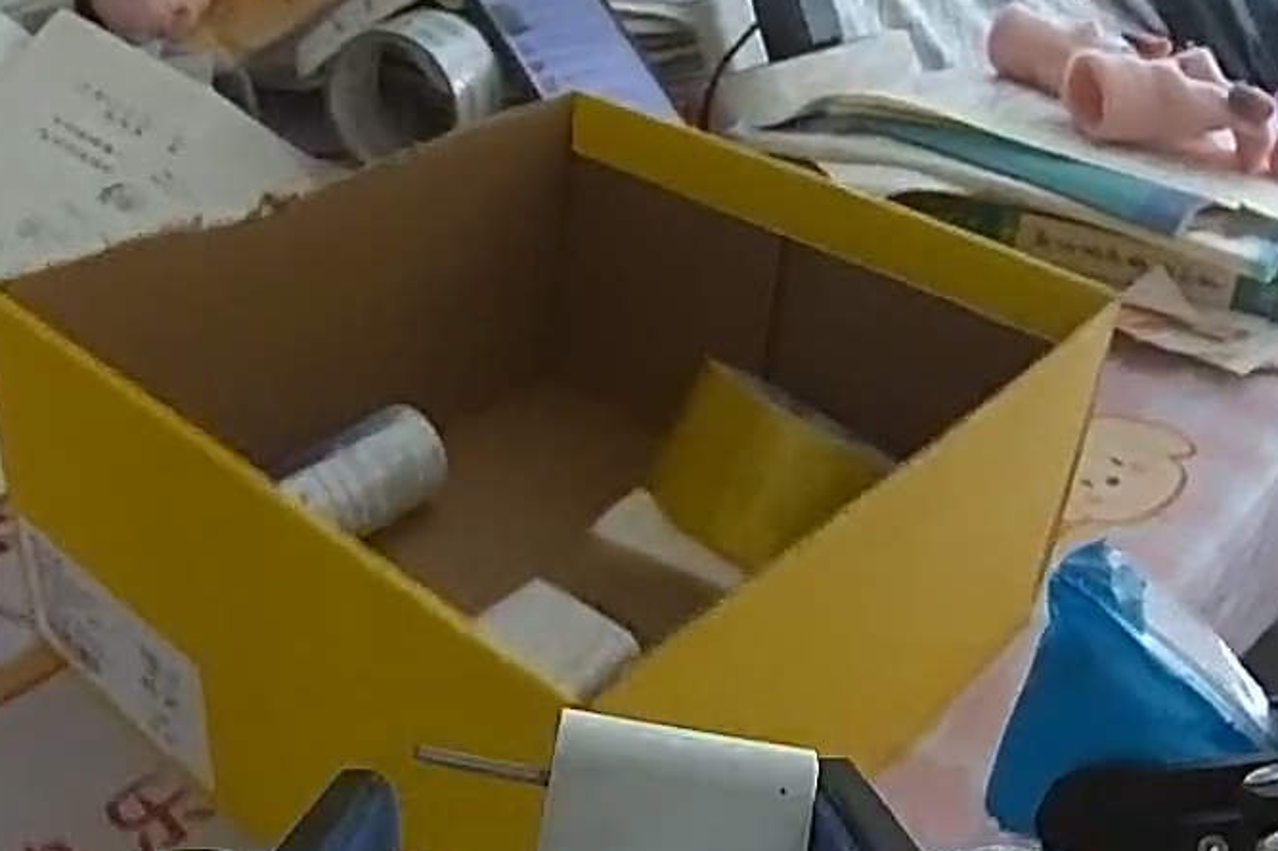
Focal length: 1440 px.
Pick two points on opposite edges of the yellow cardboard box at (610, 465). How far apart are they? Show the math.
True span ~ 32.4 cm
Endpoints: (53, 641), (1110, 309)
Span in the image = sqrt((1110 - 53)**2 + (641 - 309)**2) = 1108 px
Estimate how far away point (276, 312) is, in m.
0.439
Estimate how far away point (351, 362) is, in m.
0.474
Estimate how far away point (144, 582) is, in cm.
34.2
